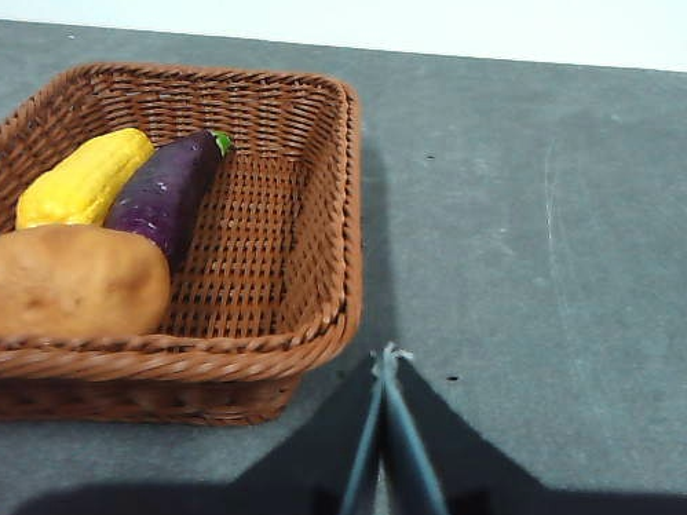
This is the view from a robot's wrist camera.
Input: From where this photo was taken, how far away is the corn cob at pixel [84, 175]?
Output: 13 inches
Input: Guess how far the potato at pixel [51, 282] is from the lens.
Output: 9 inches
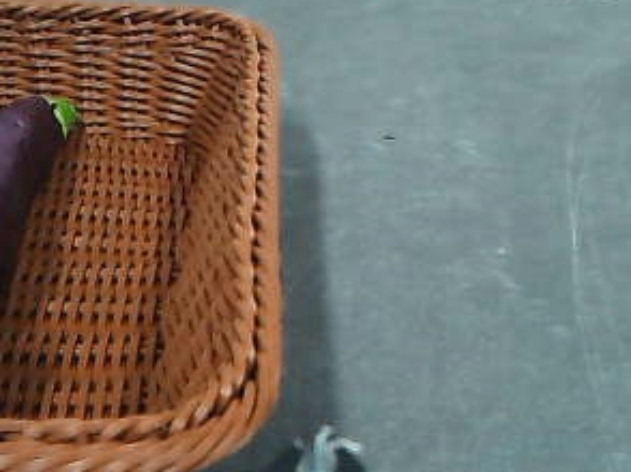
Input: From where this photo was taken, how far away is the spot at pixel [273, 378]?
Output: 9 inches
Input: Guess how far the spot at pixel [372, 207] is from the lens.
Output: 17 inches
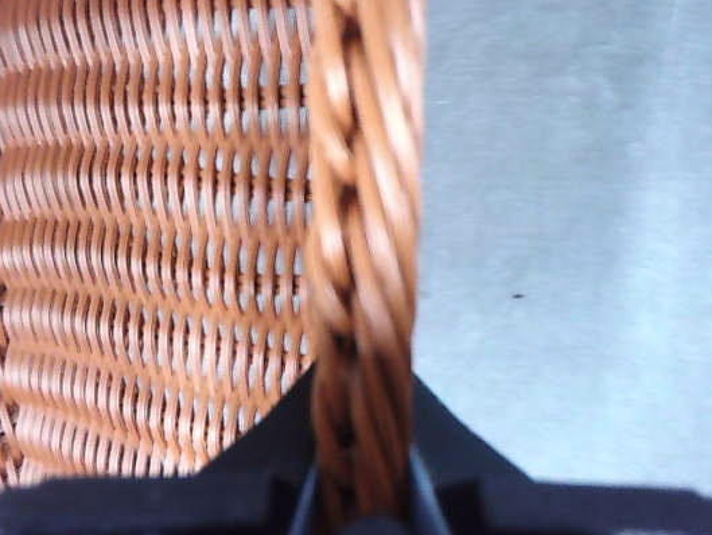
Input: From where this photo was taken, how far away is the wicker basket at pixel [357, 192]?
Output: 3 inches
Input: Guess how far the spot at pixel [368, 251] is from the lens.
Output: 3 inches
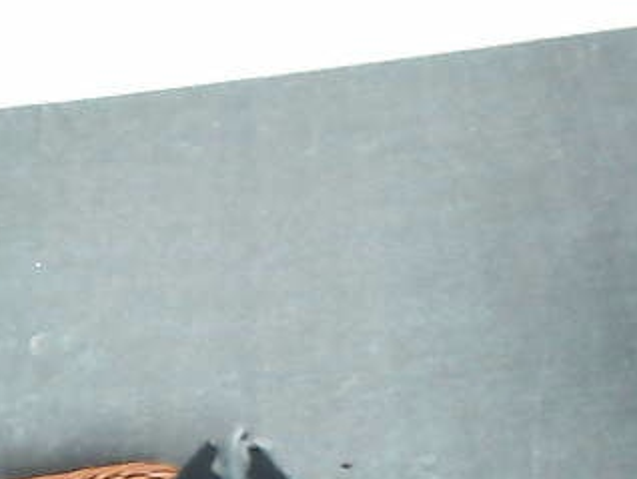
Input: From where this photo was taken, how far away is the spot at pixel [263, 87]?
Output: 24 inches
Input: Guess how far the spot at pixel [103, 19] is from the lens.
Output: 22 inches
